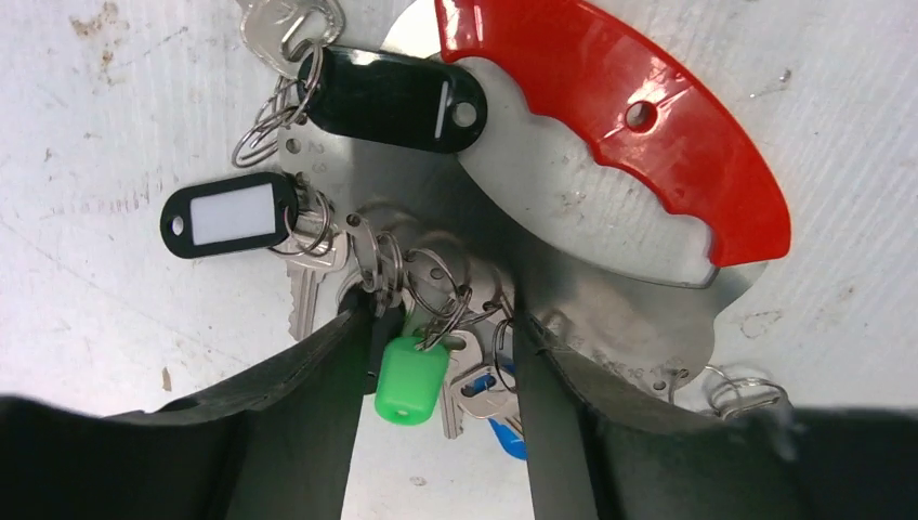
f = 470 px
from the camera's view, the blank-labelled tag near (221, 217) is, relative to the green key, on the left.
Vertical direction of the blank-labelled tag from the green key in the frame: up
